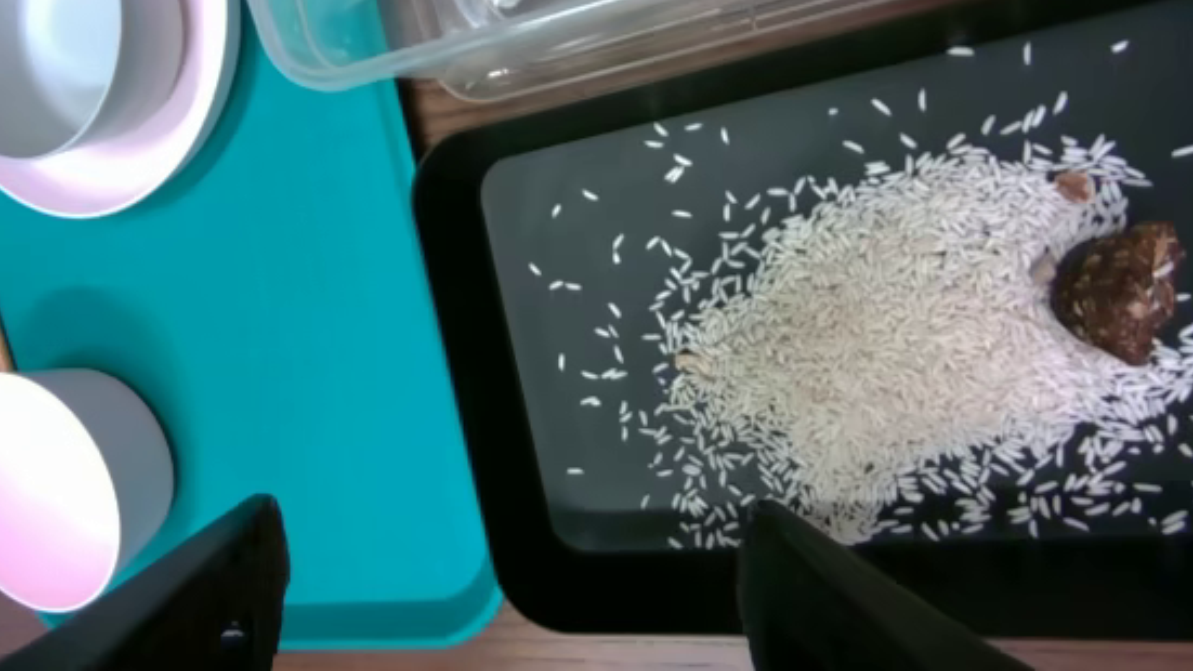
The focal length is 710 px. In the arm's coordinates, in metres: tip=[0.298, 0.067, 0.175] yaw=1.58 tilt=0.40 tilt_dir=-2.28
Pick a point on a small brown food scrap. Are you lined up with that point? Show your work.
Small brown food scrap: at (1113, 284)
Where the gripper would land: (657, 294)
Offset right in the picture: about 0.130 m
Offset up in the picture: about 0.016 m
Picture right, in the arm's axes = (cos(yaw), sin(yaw)) = (cos(1.58), sin(1.58)) = (-0.009, 1.000)
Picture up, in the arm's axes = (-sin(yaw), cos(yaw)) = (-1.000, -0.009)
Move = offset right * picture right + offset up * picture up = 0.130 * (-0.009, 1.000) + 0.016 * (-1.000, -0.009) = (-0.017, 0.130) m
Target = tip + move = (0.298, 0.067) + (-0.017, 0.130) = (0.281, 0.197) m
Distance to move = sqrt((-0.017)^2 + 0.130^2) = 0.131 m
Lined up (within 0.02 m)? 0.131 >= 0.02, so no
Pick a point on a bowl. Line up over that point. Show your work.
Bowl: at (42, 9)
Where the gripper would land: (657, 294)
Offset right in the picture: about -0.291 m
Offset up in the picture: about 0.120 m
Picture right, in the arm's axes = (cos(yaw), sin(yaw)) = (cos(1.58), sin(1.58)) = (-0.009, 1.000)
Picture up, in the arm's axes = (-sin(yaw), cos(yaw)) = (-1.000, -0.009)
Move = offset right * picture right + offset up * picture up = -0.291 * (-0.009, 1.000) + 0.120 * (-1.000, -0.009) = (-0.117, -0.292) m
Target = tip + move = (0.298, 0.067) + (-0.117, -0.292) = (0.181, -0.225) m
Distance to move = sqrt((-0.117)^2 + (-0.292)^2) = 0.315 m
Lined up before the move (within 0.02 m)? 0.315 >= 0.02, so no
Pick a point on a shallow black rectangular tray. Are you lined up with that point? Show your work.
Shallow black rectangular tray: at (1113, 585)
Where the gripper would land: (657, 294)
Offset right in the picture: about 0.145 m
Offset up in the picture: about -0.079 m
Picture right, in the arm's axes = (cos(yaw), sin(yaw)) = (cos(1.58), sin(1.58)) = (-0.009, 1.000)
Picture up, in the arm's axes = (-sin(yaw), cos(yaw)) = (-1.000, -0.009)
Move = offset right * picture right + offset up * picture up = 0.145 * (-0.009, 1.000) + (-0.079) * (-1.000, -0.009) = (0.078, 0.146) m
Target = tip + move = (0.298, 0.067) + (0.078, 0.146) = (0.376, 0.213) m
Distance to move = sqrt(0.078^2 + 0.146^2) = 0.166 m
Lined up (within 0.02 m)? 0.166 >= 0.02, so no
